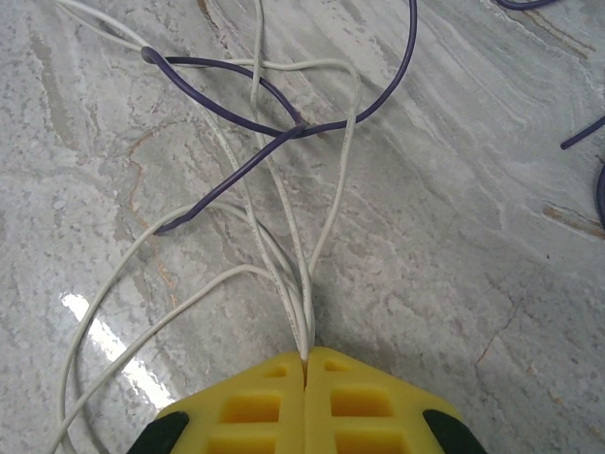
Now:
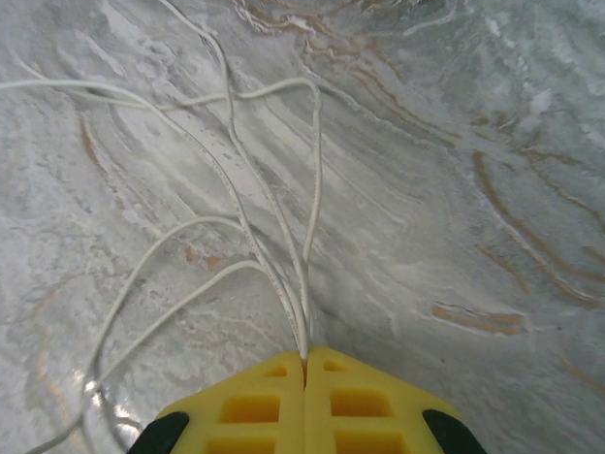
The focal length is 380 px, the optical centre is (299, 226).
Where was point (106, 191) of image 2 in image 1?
[215, 45]
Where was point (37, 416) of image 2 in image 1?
[125, 247]
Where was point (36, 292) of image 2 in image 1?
[133, 131]
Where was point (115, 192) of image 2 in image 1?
[226, 48]
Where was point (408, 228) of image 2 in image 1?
[528, 129]
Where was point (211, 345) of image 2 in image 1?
[313, 207]
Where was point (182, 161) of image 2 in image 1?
[300, 29]
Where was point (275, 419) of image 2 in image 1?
on the gripper
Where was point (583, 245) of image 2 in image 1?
out of view
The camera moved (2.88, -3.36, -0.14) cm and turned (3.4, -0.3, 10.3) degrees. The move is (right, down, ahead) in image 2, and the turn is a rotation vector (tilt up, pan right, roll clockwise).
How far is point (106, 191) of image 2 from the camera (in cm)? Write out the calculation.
Same point in image 1: (215, 45)
Lens distortion: small
With the camera's turn undone = (215, 45) rotated by (-3.4, 0.3, -10.3) degrees = (191, 89)
Shift in y = 89 − 191 = -102 px
Pixels from centre = 89 − 226 = -137 px
Depth = (focal length × move down − pixels from centre × move ahead) ÷ shift = (380 × (-3.36) − (-137) × (-0.14)) ÷ (-102) = (-1276.8 − 19.18) ÷ (-102) = -1295.98 ÷ (-102) = 12.7 cm
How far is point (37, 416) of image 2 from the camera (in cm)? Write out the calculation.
Same point in image 1: (125, 247)
Lens distortion: small
With the camera's turn undone = (125, 247) rotated by (-3.4, 0.3, -10.3) degrees = (135, 300)
Shift in y = 300 − 416 = -116 px
Pixels from centre = 300 − 226 = 74 px
Depth = (focal length × move down − pixels from centre × move ahead) ÷ shift = (380 × (-3.36) − 74 × (-0.14)) ÷ (-116) = (-1276.8 − (-10.36)) ÷ (-116) = -1266.44 ÷ (-116) = 10.9 cm
